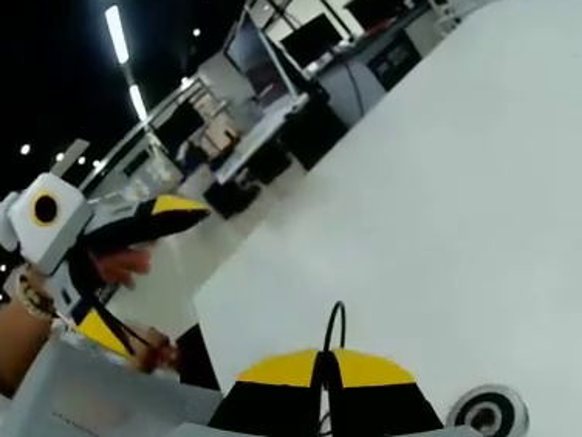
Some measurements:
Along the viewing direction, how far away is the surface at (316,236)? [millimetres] 423 mm.
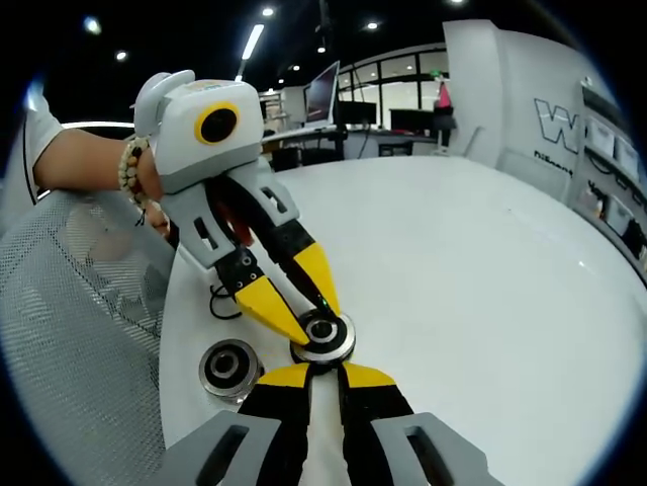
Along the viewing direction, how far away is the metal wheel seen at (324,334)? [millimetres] 124 mm.
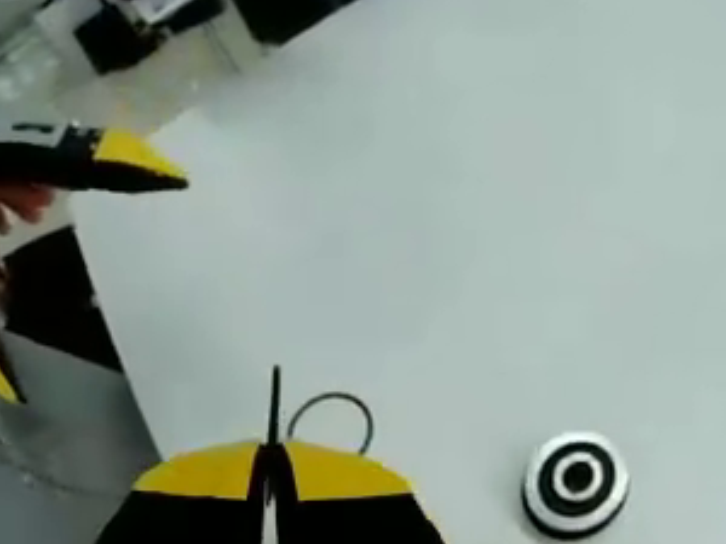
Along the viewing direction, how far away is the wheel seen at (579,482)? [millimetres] 173 mm.
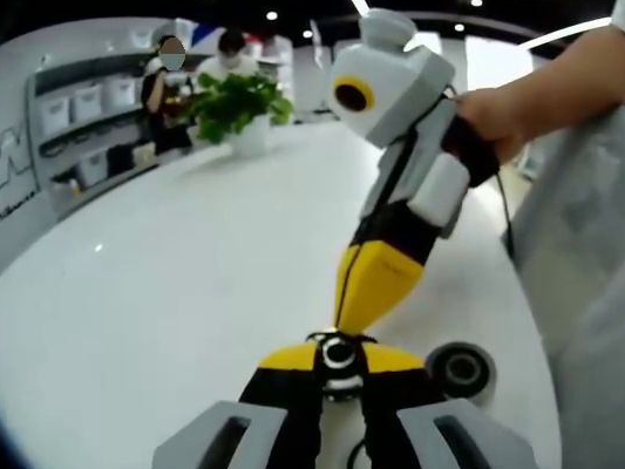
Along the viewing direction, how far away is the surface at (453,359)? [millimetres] 102 mm.
